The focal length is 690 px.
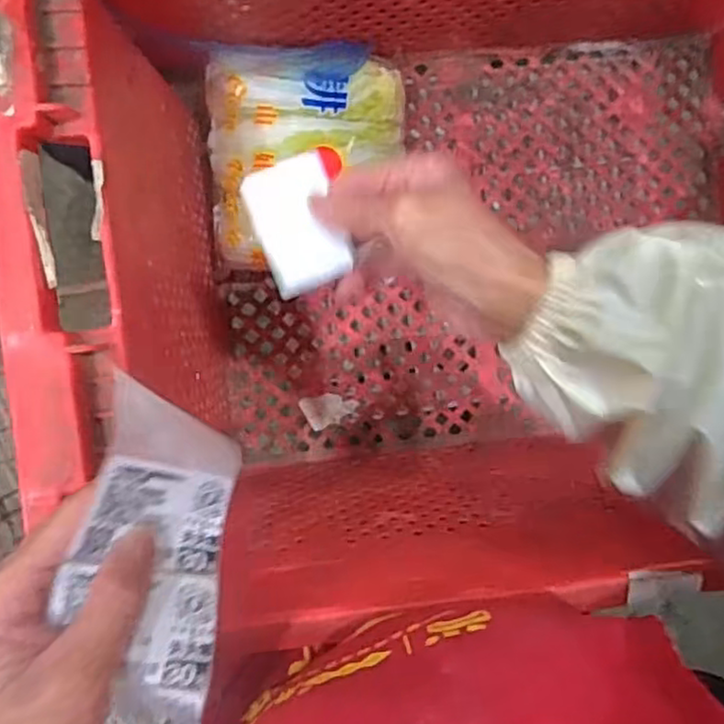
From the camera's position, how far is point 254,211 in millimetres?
344

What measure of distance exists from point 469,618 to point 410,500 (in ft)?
0.73

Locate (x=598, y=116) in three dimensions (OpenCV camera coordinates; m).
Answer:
(0.229, -0.237, 0.668)

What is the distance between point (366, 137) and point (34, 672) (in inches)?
18.08

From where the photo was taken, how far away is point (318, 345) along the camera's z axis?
2.108ft

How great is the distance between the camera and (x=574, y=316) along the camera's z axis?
0.951 feet

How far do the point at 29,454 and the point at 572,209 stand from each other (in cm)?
54.2

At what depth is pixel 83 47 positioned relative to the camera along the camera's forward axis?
0.34m

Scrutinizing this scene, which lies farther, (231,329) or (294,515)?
(231,329)

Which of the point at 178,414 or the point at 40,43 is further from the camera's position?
the point at 40,43

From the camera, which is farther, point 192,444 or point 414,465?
point 414,465

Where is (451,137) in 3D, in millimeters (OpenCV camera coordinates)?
(84, -212, 652)

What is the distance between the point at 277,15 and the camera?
0.56m

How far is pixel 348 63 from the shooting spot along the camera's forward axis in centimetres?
55.0

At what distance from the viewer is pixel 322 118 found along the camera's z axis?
1.826 ft

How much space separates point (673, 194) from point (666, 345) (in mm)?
467

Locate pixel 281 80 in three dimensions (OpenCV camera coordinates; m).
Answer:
(-0.064, -0.224, 0.550)

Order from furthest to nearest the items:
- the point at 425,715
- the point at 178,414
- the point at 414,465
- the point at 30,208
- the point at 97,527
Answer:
the point at 414,465 → the point at 30,208 → the point at 178,414 → the point at 97,527 → the point at 425,715

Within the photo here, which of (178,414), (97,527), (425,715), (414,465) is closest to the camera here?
(425,715)

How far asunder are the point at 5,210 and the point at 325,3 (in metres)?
0.33

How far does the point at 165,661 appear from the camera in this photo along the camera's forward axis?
0.25 meters

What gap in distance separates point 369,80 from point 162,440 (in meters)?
0.41

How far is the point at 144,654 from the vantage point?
0.25 m
